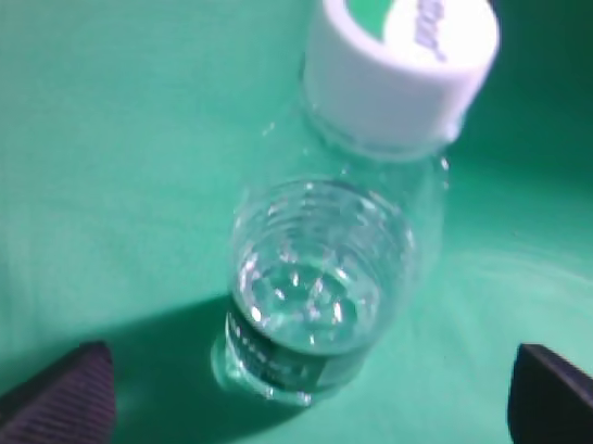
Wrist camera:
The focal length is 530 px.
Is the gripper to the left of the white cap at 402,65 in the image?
yep
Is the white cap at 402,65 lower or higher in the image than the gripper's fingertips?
higher
